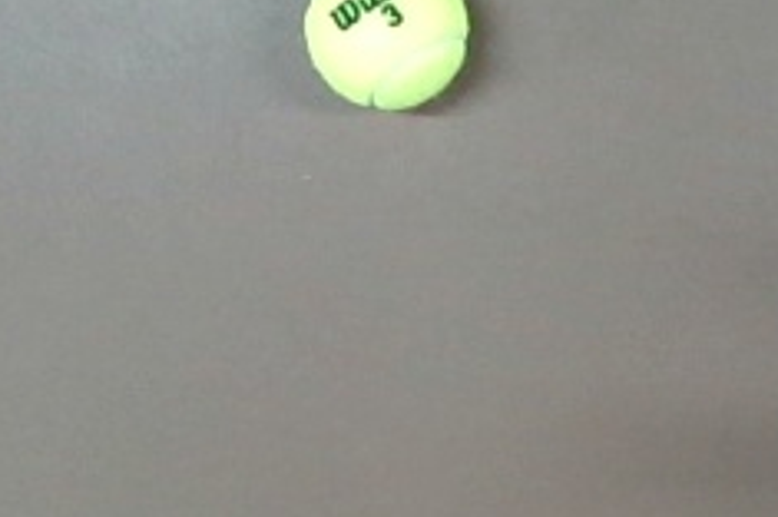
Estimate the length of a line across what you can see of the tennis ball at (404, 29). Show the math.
Real size ≈ 6.7 cm
Edges: (306, 29), (468, 29)
Size in the image = 468 - 306 = 162 px
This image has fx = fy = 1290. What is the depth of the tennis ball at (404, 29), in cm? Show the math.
Distance from the camera = focal length × real size / size in the image = 1290 × 6.7 / 162 = 53.4 cm
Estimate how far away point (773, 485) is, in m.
0.611
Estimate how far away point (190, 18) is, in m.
0.585
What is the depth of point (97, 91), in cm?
59.2
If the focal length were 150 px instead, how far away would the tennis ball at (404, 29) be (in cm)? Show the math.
Distance from the camera = focal length × real size / size in the image = 150 × 6.7 / 162 = 6.2 cm
